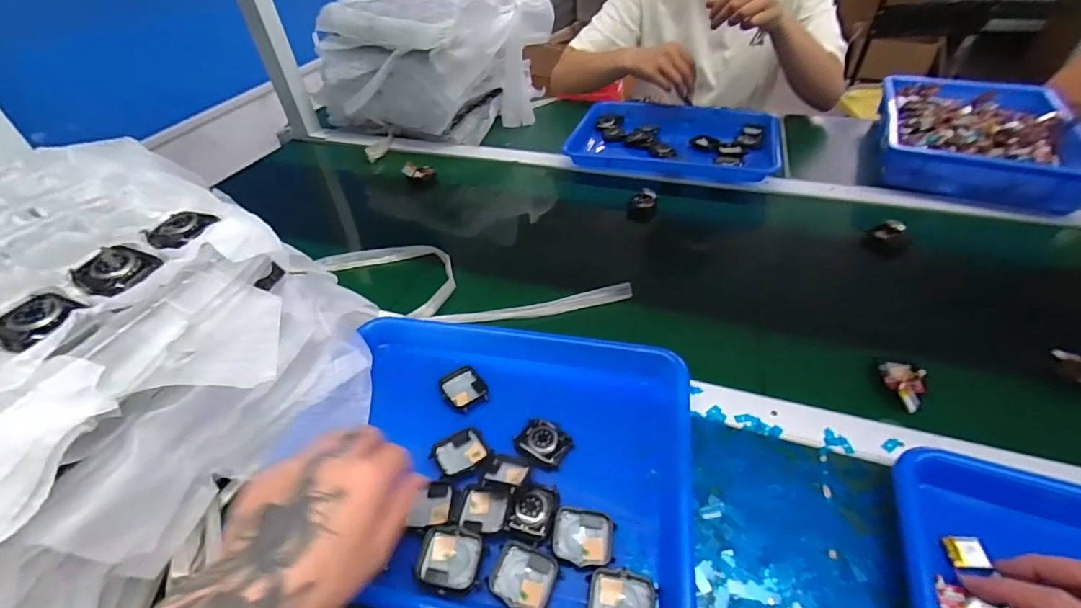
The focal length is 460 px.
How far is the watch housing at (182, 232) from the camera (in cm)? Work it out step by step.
Edge pixels: (146, 237), (219, 219)
True size ≈ 5.5 cm
Apparent size = √((219 − 146)² + (237 − 219)²) = 75 px
Depth = focal length × true size / apparent size = 460 × 5.5 / 75 = 33.7 cm
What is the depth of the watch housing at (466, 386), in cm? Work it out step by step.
Edge pixels: (445, 400), (481, 378)
True size ≈ 4.1 cm
Apparent size = √((481 − 445)² + (400 − 378)²) = 42 px
Depth = focal length × true size / apparent size = 460 × 4.1 / 42 = 44.9 cm
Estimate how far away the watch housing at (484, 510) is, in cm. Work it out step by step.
Edge pixels: (492, 487), (481, 533)
True size ≈ 3.6 cm
Apparent size = √((492 − 481)² + (533 − 487)²) = 47 px
Depth = focal length × true size / apparent size = 460 × 3.6 / 47 = 35.2 cm
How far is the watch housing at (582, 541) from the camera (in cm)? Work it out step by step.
Edge pixels: (552, 537), (612, 537)
True size ≈ 4.4 cm
Apparent size = 612 − 552 = 60 px
Depth = focal length × true size / apparent size = 460 × 4.4 / 60 = 33.7 cm
